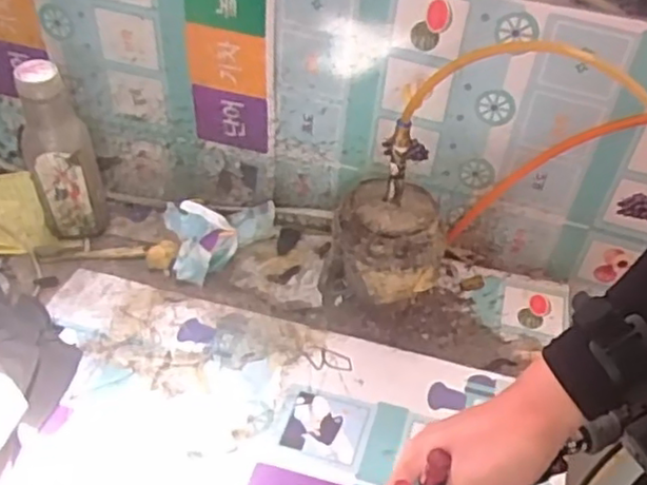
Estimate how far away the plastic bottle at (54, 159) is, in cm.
71.4
